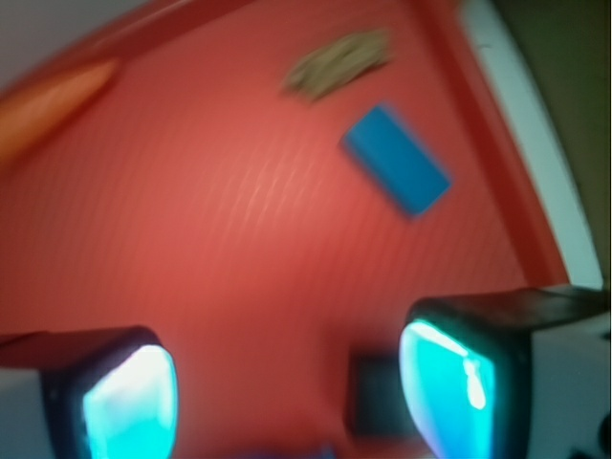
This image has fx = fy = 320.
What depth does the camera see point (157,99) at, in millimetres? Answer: 189 mm
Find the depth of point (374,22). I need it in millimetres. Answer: 188 mm
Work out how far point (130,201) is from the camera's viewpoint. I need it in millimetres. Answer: 190 mm
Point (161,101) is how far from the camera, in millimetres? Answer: 189 mm
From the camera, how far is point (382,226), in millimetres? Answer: 190 mm
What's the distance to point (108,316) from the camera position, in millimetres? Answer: 191 mm
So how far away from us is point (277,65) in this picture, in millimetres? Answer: 190 mm
